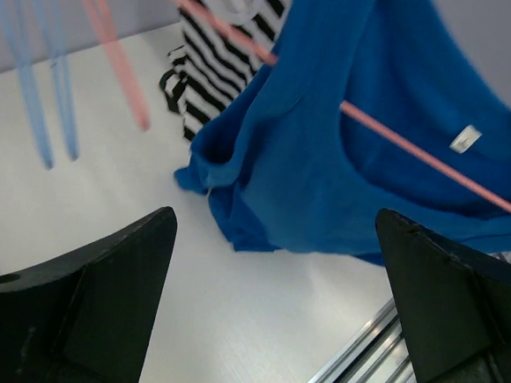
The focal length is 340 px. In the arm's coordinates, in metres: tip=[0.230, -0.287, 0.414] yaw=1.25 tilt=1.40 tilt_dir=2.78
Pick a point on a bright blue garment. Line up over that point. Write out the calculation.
Bright blue garment: pixel (298, 178)
Spot straight below the gripper: (210, 327)
Error right in the picture: about 0.039 m
Error up in the picture: about 0.079 m
Picture right, in the arm's axes = (cos(yaw), sin(yaw)) = (cos(1.25), sin(1.25)) = (0.315, 0.949)
Picture up, in the arm's axes = (-sin(yaw), cos(yaw)) = (-0.949, 0.315)
Move = error right * picture right + error up * picture up = 0.039 * (0.315, 0.949) + 0.079 * (-0.949, 0.315) = (-0.063, 0.062) m
Goal = tip + move = (0.230, -0.287) + (-0.063, 0.062) = (0.167, -0.225) m
Distance to move = sqrt((-0.063)^2 + 0.062^2) = 0.088 m
Lined up before the move (within 0.02 m)? 0.088 >= 0.02, so no
